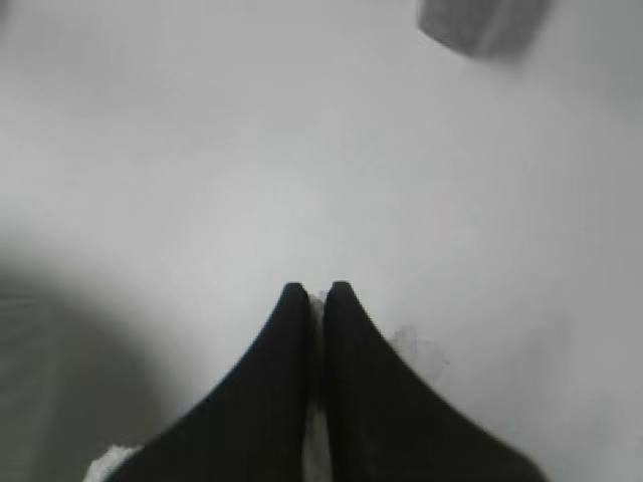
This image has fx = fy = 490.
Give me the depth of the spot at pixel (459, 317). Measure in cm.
about 24.3 centimeters
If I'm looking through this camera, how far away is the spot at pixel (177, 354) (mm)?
about 244 millimeters
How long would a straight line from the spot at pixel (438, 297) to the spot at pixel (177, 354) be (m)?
about 0.132 meters
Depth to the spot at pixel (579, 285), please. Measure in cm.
about 24.3 centimeters
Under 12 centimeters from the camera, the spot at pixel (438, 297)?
no
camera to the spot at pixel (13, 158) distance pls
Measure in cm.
about 26.0 centimeters
